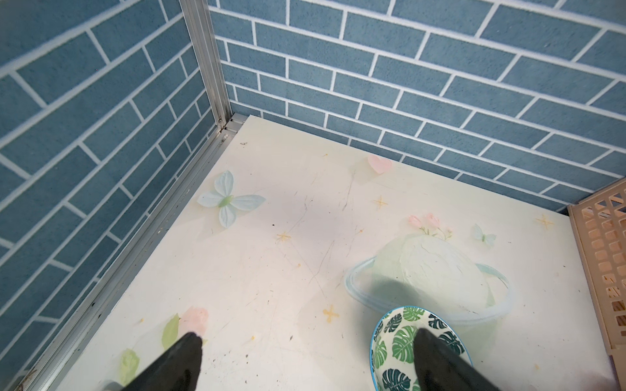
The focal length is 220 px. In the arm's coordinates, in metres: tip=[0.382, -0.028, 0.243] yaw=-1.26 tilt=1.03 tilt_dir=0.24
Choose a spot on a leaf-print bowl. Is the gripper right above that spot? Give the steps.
Leaf-print bowl: at (394, 375)
Going straight down, the gripper lands at: (286, 344)
Gap right in the image ~ 0.137 m
Gap up in the image ~ -0.032 m
Image right, in the arm's axes = (cos(yaw), sin(yaw)) = (cos(-1.26), sin(-1.26)) = (0.306, -0.952)
Image up, in the arm's axes = (-sin(yaw), cos(yaw)) = (0.952, 0.306)
Move = gap right * image right + gap up * image up = 0.137 * (0.306, -0.952) + (-0.032) * (0.952, 0.306) = (0.011, -0.140) m
New position = tip + move = (0.382, -0.028) + (0.011, -0.140) = (0.393, -0.168) m
Distance to move = sqrt(0.011**2 + (-0.140)**2) = 0.140 m
Lined up (within 0.02 m)? 0.140 >= 0.02, so no
